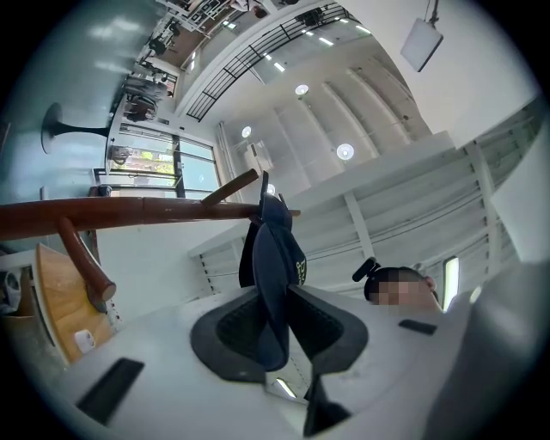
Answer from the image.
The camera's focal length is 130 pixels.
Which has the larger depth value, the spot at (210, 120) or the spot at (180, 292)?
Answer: I think the spot at (210, 120).
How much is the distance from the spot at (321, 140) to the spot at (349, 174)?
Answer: About 4.47 m apart.
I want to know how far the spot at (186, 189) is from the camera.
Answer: I'd estimate 4.05 m.
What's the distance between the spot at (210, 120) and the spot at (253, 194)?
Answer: Somewhere around 4.60 m.
